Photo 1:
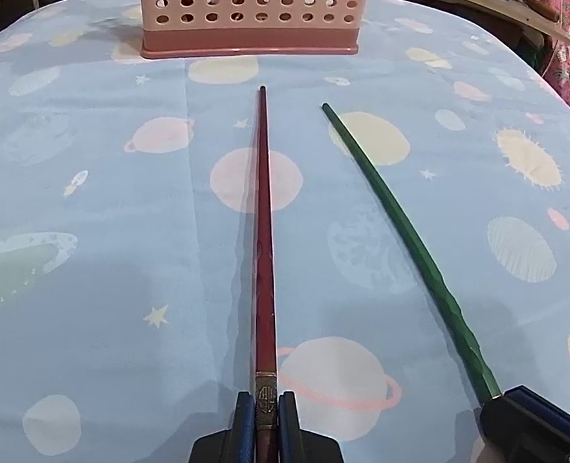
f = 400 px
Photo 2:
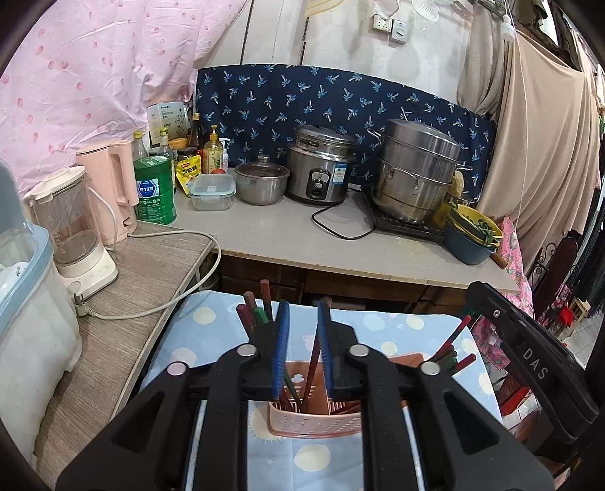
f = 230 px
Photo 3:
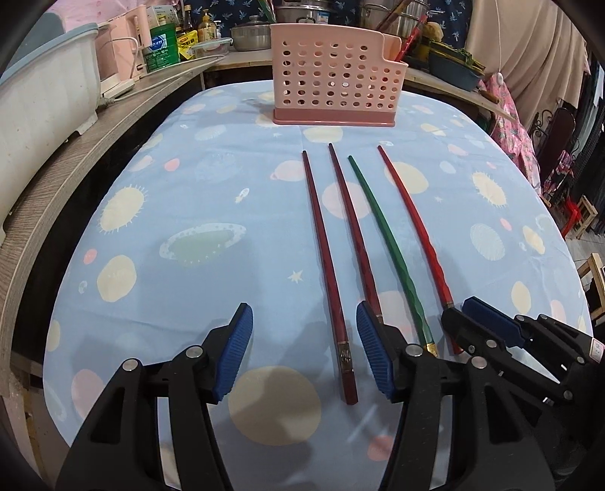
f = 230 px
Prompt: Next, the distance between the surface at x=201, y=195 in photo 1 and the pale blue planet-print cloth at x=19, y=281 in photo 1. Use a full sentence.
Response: The pale blue planet-print cloth at x=19, y=281 in photo 1 lies at a distance from the surface at x=201, y=195 in photo 1 of about 4 inches.

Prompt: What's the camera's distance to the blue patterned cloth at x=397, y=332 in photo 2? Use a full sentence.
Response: Along the camera's viewing axis, the blue patterned cloth at x=397, y=332 in photo 2 is 17 inches out.

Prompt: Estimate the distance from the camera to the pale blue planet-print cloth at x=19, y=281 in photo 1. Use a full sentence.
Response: From the look of it, the pale blue planet-print cloth at x=19, y=281 in photo 1 is 6 inches from the camera.

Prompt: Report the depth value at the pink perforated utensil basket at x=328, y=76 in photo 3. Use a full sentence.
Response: Measured from the camera, the pink perforated utensil basket at x=328, y=76 in photo 3 is 9 inches away.

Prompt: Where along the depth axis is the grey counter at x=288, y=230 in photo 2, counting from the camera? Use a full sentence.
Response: In camera coordinates, the grey counter at x=288, y=230 in photo 2 has a depth of 26 inches.

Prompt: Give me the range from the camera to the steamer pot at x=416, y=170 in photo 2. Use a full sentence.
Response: The distance from the camera to the steamer pot at x=416, y=170 in photo 2 is 25 inches.

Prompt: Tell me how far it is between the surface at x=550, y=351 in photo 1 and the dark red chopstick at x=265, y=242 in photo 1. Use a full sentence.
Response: distance from the surface at x=550, y=351 in photo 1 to the dark red chopstick at x=265, y=242 in photo 1 is roughly 6 inches

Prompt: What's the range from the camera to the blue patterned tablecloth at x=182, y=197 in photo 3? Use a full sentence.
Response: The distance between the lens and the blue patterned tablecloth at x=182, y=197 in photo 3 is 8 inches.

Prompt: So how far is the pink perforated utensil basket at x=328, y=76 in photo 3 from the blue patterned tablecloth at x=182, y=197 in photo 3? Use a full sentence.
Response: The pink perforated utensil basket at x=328, y=76 in photo 3 and the blue patterned tablecloth at x=182, y=197 in photo 3 are 9 inches apart.

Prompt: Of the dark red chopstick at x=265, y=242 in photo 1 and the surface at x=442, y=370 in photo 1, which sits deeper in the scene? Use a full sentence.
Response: Of the dark red chopstick at x=265, y=242 in photo 1 and the surface at x=442, y=370 in photo 1, the one with the larger depth is the dark red chopstick at x=265, y=242 in photo 1.

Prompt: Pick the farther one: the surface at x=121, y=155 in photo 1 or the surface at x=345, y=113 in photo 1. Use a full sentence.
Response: From the camera's viewpoint, the farther of the surface at x=121, y=155 in photo 1 and the surface at x=345, y=113 in photo 1 is the surface at x=345, y=113 in photo 1.

